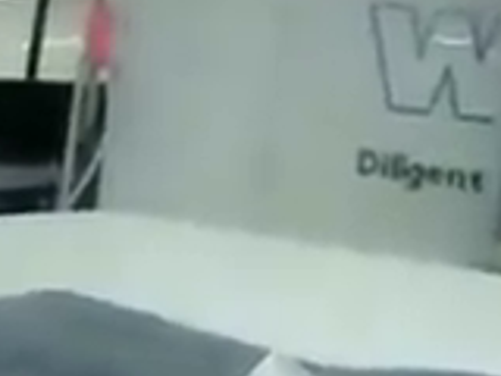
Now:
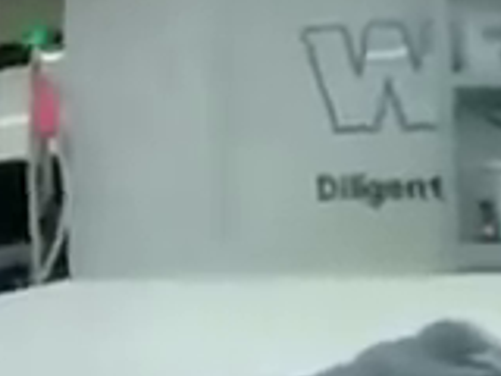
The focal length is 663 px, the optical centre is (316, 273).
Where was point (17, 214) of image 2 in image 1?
[54, 135]
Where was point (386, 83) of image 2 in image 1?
[446, 70]
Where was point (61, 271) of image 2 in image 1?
[89, 198]
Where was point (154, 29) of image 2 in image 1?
out of view
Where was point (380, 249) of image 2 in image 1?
[410, 232]
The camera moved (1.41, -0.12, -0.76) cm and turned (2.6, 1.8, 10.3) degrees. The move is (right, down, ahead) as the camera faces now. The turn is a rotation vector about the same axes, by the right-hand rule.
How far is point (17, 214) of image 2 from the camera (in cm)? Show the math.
In image 1: (54, 135)
Lens distortion: too large to triangulate
Depth ≈ 340.2 cm
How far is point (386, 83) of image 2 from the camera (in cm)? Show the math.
In image 1: (446, 70)
Lens distortion: too large to triangulate
Depth ≈ 274.1 cm
